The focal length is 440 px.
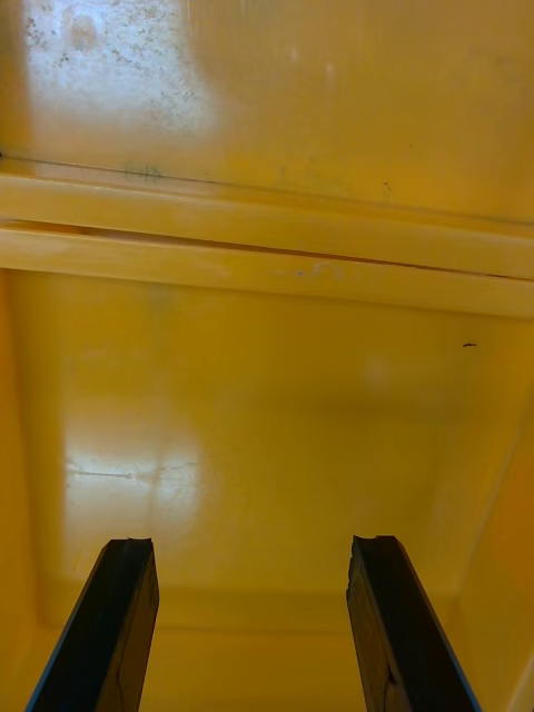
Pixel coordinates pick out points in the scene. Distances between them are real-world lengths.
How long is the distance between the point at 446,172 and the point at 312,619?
0.312m

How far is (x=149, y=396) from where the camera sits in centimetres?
25.1

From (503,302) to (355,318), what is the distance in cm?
8.1

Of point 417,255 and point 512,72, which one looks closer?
point 417,255

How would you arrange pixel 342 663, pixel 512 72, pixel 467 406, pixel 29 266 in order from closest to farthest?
pixel 29 266 → pixel 512 72 → pixel 467 406 → pixel 342 663

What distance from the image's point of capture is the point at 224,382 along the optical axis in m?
0.250

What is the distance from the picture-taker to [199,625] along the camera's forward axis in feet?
1.046

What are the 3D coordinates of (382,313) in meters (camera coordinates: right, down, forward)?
(0.069, -0.018, 0.239)

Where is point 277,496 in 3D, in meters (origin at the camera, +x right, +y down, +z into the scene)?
(0.014, 0.097, 0.281)

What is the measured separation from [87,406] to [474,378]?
0.227 metres

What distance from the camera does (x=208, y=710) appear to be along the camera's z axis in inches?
11.19

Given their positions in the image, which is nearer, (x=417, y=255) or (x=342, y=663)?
(x=417, y=255)

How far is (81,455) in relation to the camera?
26.4 cm

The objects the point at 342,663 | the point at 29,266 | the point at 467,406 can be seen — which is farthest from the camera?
the point at 342,663

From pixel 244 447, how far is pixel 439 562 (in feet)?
0.557

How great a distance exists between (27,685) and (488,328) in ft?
1.196

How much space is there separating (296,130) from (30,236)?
0.419 feet

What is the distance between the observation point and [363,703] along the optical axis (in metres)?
0.295

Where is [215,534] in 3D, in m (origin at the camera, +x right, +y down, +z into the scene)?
(-0.027, 0.126, 0.290)

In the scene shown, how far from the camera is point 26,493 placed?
0.270m

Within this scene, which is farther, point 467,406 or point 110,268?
point 467,406

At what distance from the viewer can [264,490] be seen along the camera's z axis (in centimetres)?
27.8

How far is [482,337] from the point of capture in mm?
247
